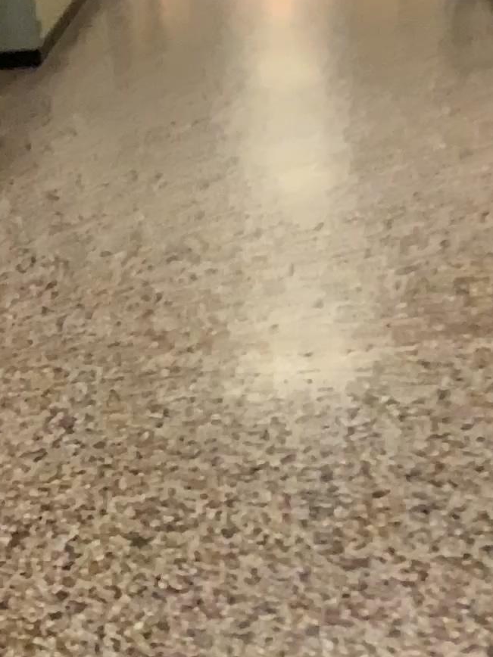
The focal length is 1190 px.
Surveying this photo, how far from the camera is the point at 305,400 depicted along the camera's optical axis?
291 cm

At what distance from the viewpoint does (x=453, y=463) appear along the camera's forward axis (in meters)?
2.63

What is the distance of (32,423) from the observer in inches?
114

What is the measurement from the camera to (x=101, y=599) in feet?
7.55

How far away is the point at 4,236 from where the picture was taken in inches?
161

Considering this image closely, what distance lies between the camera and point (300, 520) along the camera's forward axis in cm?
248

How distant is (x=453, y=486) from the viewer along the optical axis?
2.55 m

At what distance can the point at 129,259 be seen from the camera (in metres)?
3.81

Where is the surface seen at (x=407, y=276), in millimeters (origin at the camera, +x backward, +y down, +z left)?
(-3518, -156, -478)

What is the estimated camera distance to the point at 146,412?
2.91 meters
